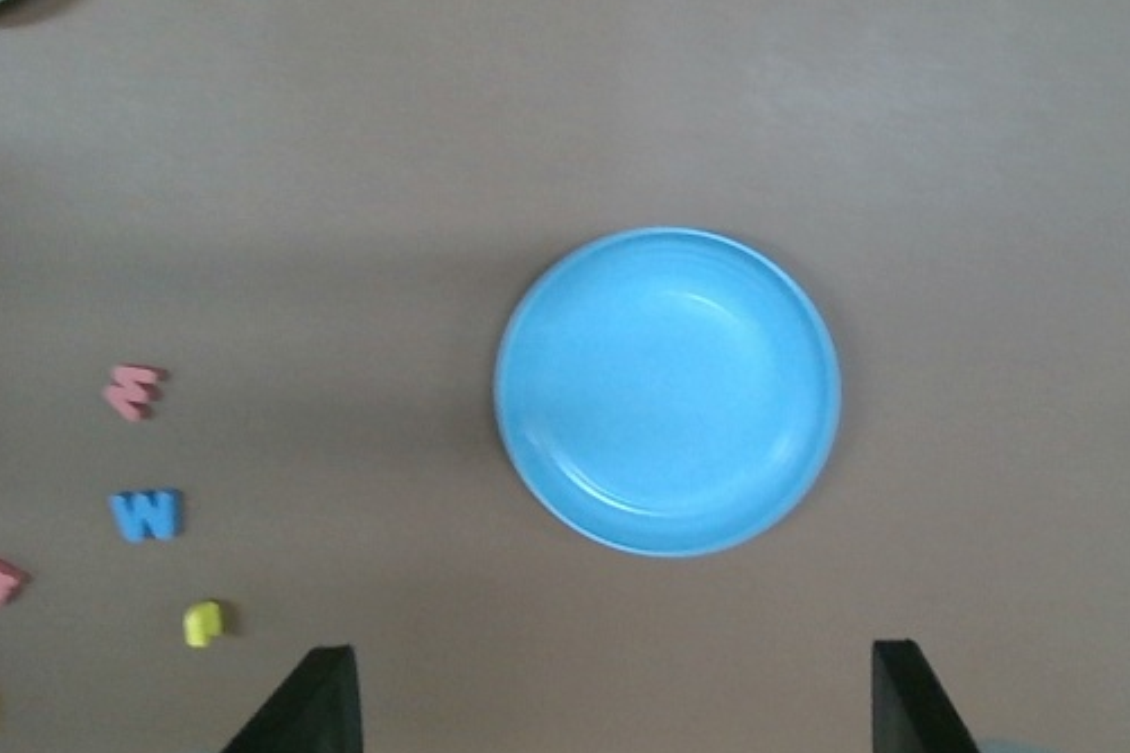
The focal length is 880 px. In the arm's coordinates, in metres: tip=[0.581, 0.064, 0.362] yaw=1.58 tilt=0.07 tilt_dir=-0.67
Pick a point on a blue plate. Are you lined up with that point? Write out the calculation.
Blue plate: at (666, 377)
Going straight down, the gripper lands at: (677, 334)
Offset right in the picture ≈ -0.007 m
Offset up in the picture ≈ -0.027 m
Picture right, in the arm's axes = (cos(yaw), sin(yaw)) = (cos(1.58), sin(1.58)) = (-0.009, 1.000)
Picture up, in the arm's axes = (-sin(yaw), cos(yaw)) = (-1.000, -0.009)
Move = offset right × picture right + offset up × picture up = -0.007 × (-0.009, 1.000) + (-0.027) × (-1.000, -0.009) = (0.027, -0.007) m
Goal = tip + move = (0.581, 0.064) + (0.027, -0.007) = (0.608, 0.057) m
Length of the move = √(0.027² + (-0.007)²) = 0.028 m
Lined up (within 0.02 m)? 0.028 ≥ 0.02, so no
